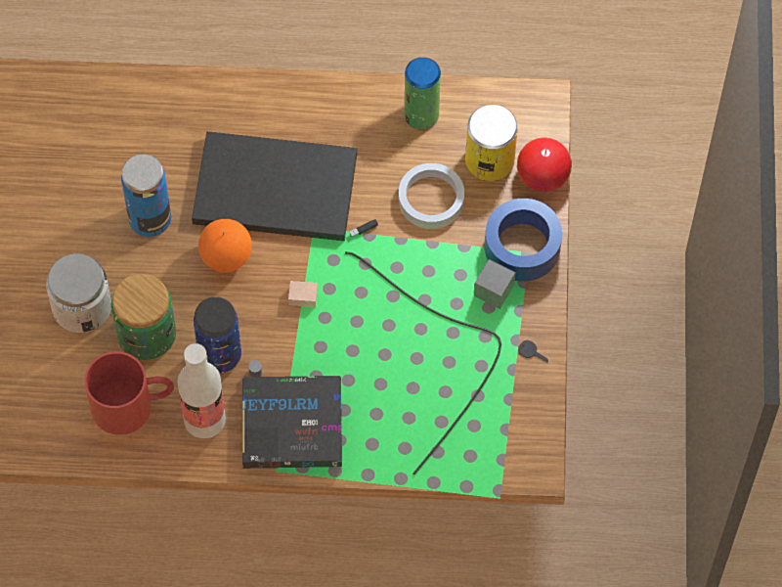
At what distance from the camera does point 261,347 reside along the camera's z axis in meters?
4.032

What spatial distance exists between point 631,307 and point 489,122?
76.3 cm

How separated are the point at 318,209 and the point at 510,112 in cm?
31.8

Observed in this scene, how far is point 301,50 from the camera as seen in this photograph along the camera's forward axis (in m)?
4.938

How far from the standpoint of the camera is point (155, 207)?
13.206ft

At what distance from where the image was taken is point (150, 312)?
392.0cm

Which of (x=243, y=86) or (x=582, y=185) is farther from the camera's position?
(x=582, y=185)

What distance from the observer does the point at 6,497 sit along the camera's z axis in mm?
4576

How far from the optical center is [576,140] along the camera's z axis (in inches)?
191.48

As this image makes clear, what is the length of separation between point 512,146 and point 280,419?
533 millimetres

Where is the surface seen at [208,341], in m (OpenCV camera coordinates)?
(-0.257, 0.068, 3.913)

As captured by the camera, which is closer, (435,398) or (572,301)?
(435,398)

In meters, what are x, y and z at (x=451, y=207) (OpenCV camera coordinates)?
(0.089, -0.126, 4.103)

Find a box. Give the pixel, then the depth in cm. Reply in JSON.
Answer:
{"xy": [291, 422], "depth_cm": 395.6}

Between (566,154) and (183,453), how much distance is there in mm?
717

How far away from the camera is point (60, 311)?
3985 millimetres

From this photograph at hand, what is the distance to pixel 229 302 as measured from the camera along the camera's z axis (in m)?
3.910

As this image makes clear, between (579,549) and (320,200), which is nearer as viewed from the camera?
(320,200)
